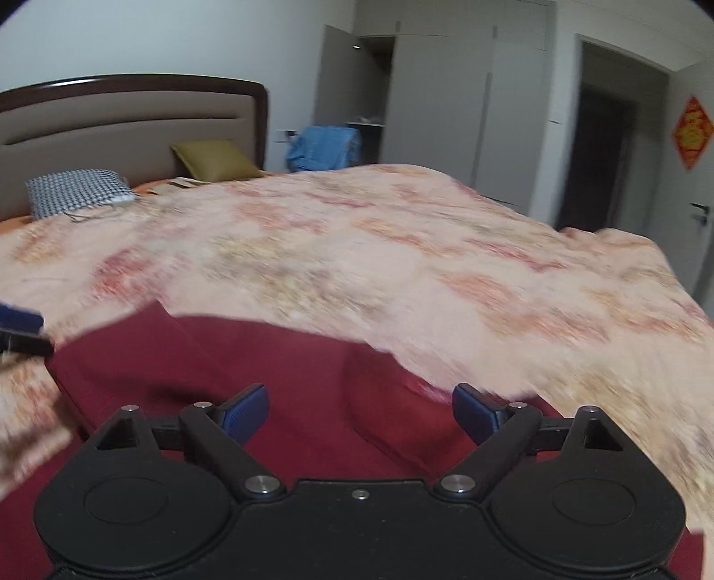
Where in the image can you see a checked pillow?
(75,190)

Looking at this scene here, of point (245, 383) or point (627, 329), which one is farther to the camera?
point (627, 329)

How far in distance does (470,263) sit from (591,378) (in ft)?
1.136

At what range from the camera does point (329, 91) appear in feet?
8.115

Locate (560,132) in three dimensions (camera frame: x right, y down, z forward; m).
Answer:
(1.501, -1.311, 1.925)

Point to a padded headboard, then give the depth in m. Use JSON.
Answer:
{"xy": [133, 116], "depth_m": 1.116}

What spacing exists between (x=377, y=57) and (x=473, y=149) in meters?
1.569

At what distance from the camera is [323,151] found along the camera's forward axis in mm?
2358

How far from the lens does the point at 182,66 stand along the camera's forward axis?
1374 millimetres

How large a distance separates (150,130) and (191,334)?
5.094ft

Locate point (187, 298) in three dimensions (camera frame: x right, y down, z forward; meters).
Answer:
(-0.205, -0.009, 0.355)

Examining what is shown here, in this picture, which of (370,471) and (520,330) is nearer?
(370,471)

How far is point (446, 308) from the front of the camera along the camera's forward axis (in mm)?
418

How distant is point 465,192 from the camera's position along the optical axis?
1.325 m

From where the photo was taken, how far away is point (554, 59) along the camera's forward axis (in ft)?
5.491

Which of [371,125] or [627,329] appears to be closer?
[627,329]

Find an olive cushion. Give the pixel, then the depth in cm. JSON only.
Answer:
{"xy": [214, 161], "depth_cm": 140.4}

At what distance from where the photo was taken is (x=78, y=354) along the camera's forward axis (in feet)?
0.700

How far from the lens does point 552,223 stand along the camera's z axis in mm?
2245

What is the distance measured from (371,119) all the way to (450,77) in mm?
950
